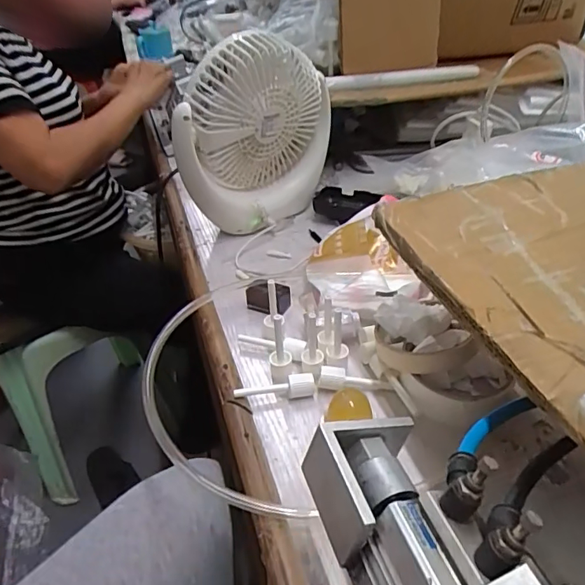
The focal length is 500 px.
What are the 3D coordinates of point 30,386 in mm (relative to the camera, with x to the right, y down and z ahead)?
(-513, 183, 981)

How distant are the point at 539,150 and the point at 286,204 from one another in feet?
0.986

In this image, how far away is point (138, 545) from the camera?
36.7 cm

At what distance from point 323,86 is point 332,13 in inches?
6.39

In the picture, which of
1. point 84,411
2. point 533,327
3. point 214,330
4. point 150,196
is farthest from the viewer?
point 84,411

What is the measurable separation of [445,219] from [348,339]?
5.85 inches

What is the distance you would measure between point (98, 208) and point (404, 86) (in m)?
0.557

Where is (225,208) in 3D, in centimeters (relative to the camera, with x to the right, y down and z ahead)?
(-8.1, -10.1, 60.4)

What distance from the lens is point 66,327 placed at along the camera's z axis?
3.024 feet

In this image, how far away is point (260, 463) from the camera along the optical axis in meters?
0.355

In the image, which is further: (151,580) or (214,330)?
(214,330)

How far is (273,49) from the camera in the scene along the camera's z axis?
54.1 centimetres

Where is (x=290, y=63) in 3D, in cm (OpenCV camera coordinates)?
(-0.3, -25.8, 56.6)

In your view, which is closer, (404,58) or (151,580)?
(151,580)

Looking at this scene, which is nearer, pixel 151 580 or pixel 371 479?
pixel 371 479

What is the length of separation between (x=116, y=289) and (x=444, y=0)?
689 millimetres

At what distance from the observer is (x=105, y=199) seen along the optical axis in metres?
0.903

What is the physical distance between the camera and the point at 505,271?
30.4 cm

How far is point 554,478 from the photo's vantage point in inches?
11.19

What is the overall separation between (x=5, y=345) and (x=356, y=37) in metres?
0.779

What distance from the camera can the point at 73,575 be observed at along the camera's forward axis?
1.175 feet

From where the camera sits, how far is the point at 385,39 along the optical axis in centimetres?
69.1

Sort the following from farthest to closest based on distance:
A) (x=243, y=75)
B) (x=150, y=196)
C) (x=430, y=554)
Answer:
1. (x=150, y=196)
2. (x=243, y=75)
3. (x=430, y=554)
